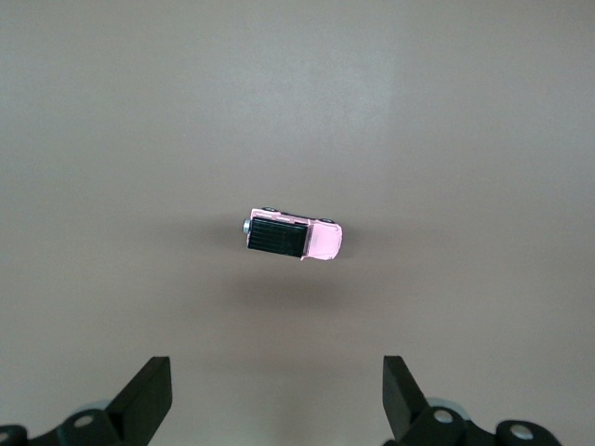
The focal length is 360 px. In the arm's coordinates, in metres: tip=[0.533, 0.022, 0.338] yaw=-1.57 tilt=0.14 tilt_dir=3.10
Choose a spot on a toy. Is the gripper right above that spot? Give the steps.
Toy: at (273, 231)
Where the gripper would land: (293, 221)
Offset right in the picture ≈ -0.026 m
Offset up in the picture ≈ -0.012 m
Picture right, in the arm's axes = (cos(yaw), sin(yaw)) = (cos(-1.57), sin(-1.57)) = (0.001, -1.000)
Picture up, in the arm's axes = (-sin(yaw), cos(yaw)) = (1.000, 0.001)
Move = offset right × picture right + offset up × picture up = -0.026 × (0.001, -1.000) + (-0.012) × (1.000, 0.001) = (-0.012, 0.026) m
Target = tip + move = (0.533, 0.022) + (-0.012, 0.026) = (0.521, 0.048) m
Distance to move = √((-0.012)² + 0.026²) = 0.029 m
Lined up (within 0.02 m)? 0.029 ≥ 0.02, so no
